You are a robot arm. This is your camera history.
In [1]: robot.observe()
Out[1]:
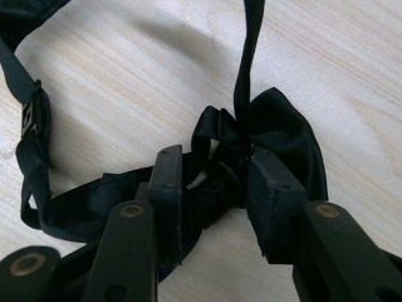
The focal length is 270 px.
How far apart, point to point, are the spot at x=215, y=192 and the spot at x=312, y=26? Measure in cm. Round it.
8cm.
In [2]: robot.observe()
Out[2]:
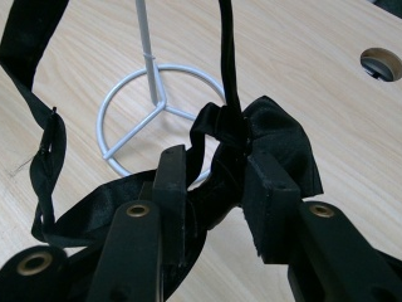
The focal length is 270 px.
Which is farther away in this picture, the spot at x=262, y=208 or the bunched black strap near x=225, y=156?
The bunched black strap near x=225, y=156.
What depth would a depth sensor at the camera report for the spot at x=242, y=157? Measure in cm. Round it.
10cm.
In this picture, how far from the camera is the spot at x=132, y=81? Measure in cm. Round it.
29cm.
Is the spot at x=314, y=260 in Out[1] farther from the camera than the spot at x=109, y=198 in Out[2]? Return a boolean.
False
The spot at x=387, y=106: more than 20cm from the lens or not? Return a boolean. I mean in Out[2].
True
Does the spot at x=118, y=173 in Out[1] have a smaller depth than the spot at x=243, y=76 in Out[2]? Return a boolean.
True
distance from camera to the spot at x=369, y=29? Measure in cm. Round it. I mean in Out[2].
34cm.
